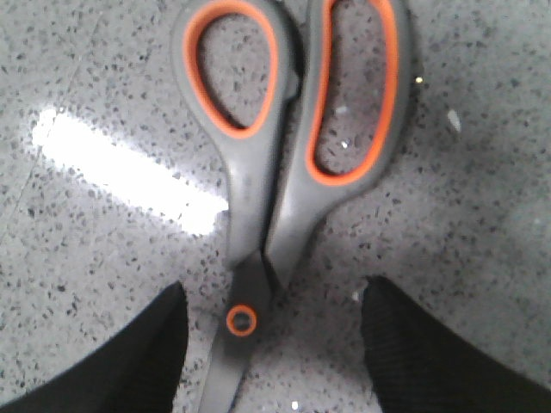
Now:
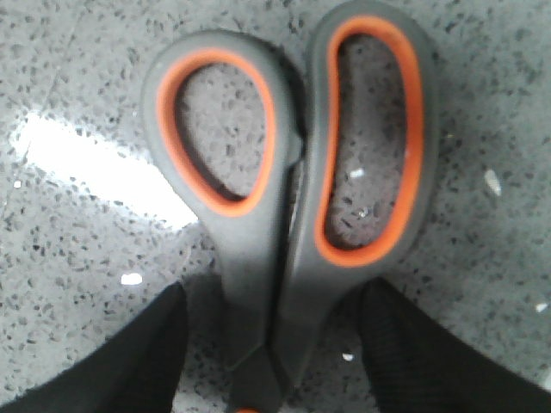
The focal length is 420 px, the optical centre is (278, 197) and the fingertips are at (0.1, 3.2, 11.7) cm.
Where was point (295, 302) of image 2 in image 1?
[287, 214]
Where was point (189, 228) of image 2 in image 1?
[200, 152]
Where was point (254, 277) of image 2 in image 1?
[254, 190]
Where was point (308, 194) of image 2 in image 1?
[301, 124]
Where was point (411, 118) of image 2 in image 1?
[387, 61]
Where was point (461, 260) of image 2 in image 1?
[426, 186]
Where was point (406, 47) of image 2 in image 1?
[383, 1]
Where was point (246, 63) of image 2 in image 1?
[255, 10]
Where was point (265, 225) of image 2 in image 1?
[265, 148]
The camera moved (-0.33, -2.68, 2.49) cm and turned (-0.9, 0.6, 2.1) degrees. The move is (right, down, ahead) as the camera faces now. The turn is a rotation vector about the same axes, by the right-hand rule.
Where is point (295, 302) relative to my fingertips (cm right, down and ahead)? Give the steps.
In image 1: (287, 214)
Lens distortion: small
Corrected for the turn = (287, 214) rotated by (0.9, -0.6, -2.1) degrees = (283, 207)
Shift in y = 207 - 302 = -95 px
Pixels from centre = 207 - 197 = 10 px
Depth = (focal length * move down - pixels from centre * move ahead) / shift = (420 * (-2.68) - 10 * 2.49) / (-95) = (-1125.6 - 24.9) / (-95) = -1150.5 / (-95) = 12.1 cm
Right of the camera = (x - centre x) * depth / focal length = (295 - 278) * 12.1 / 420 = 0.5 cm
Down from the camera = (y - centre y) * depth / focal length = (302 - 197) * 12.1 / 420 = 3.0 cm
From the fingertips = (right, down, depth) - fingertips = (0.5, 3.0, 12.1) - (0.1, 3.2, 11.7) = (0.4, -0.2, 0.4) cm
Between the fingers? yes
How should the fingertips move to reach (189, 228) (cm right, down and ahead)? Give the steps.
In image 1: (200, 152)
Lens distortion: small
Corrected for the turn = (200, 152) rotated by (0.9, -0.6, -2.1) degrees = (194, 148)
Shift in y = 148 - 228 = -80 px
Pixels from centre = 148 - 197 = -49 px
Depth = (focal length * move down - pixels from centre * move ahead) / shift = (420 * (-2.68) - (-49) * 2.49) / (-80) = (-1125.6 - (-122.01)) / (-80) = -1003.59 / (-80) = 12.5 cm
Right of the camera = (x - centre x) * depth / focal length = (189 - 278) * 12.5 / 420 = -2.6 cm
Down from the camera = (y - centre y) * depth / focal length = (228 - 197) * 12.5 / 420 = 0.9 cm
From the fingertips = (right, down, depth) - fingertips = (-2.6, 0.9, 12.5) - (0.1, 3.2, 11.7) = (-2.7, -2.3, 0.8) cm
Between the fingers? no
